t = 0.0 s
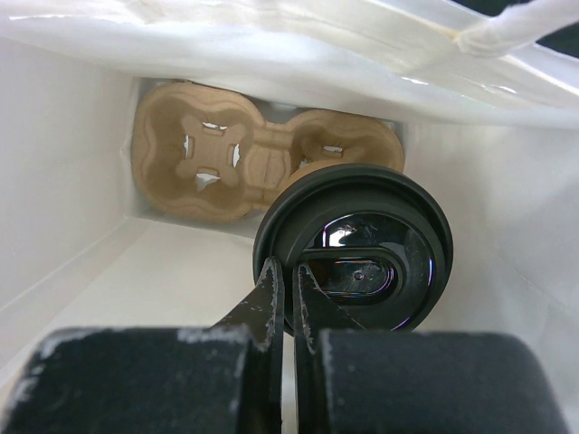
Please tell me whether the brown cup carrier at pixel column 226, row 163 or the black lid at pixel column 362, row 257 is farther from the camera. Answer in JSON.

{"value": "brown cup carrier"}

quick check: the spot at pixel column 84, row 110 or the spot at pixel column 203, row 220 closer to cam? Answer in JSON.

{"value": "spot at pixel column 84, row 110"}

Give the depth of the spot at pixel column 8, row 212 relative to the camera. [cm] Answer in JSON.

{"value_cm": 16.1}

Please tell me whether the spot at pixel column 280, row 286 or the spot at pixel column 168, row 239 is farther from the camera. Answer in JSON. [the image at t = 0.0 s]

{"value": "spot at pixel column 168, row 239"}

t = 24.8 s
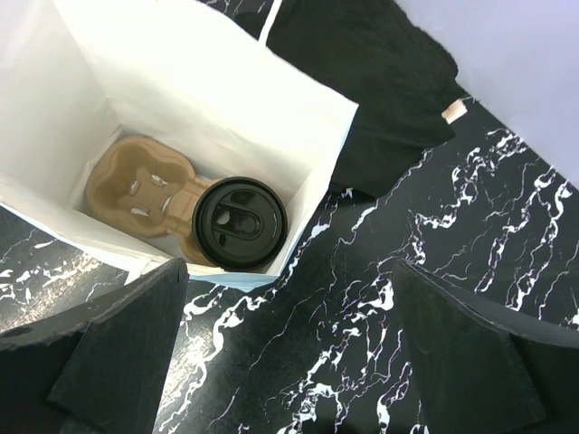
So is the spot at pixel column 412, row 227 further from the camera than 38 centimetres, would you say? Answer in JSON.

{"value": true}

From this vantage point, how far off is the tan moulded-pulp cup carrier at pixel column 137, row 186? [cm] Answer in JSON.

{"value_cm": 43.3}

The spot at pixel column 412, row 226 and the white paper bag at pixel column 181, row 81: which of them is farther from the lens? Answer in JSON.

{"value": "spot at pixel column 412, row 226"}

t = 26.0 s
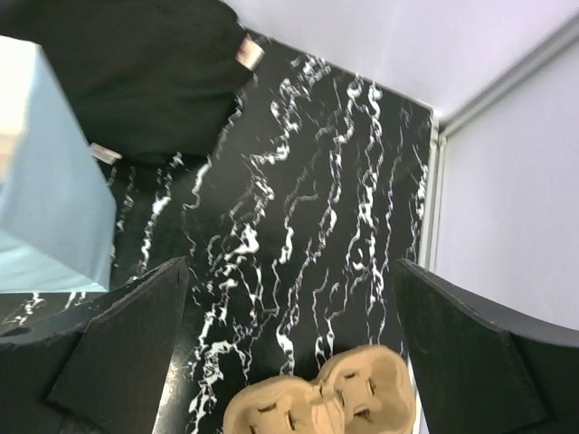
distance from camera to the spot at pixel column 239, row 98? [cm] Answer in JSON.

{"value_cm": 54.5}

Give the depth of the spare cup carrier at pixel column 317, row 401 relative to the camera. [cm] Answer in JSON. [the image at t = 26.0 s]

{"value_cm": 37.9}

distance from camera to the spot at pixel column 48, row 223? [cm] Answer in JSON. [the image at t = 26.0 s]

{"value_cm": 22.8}

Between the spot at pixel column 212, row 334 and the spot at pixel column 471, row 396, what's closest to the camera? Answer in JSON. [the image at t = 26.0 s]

{"value": "spot at pixel column 471, row 396"}

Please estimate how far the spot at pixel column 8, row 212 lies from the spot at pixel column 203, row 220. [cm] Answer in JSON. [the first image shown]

{"value_cm": 15.8}

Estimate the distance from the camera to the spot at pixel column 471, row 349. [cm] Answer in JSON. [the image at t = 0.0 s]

{"value_cm": 3.3}

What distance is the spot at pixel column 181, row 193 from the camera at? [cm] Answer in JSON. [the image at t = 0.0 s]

{"value_cm": 29.7}

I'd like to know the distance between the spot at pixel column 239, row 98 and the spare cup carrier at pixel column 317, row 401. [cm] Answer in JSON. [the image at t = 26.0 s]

{"value_cm": 43.2}

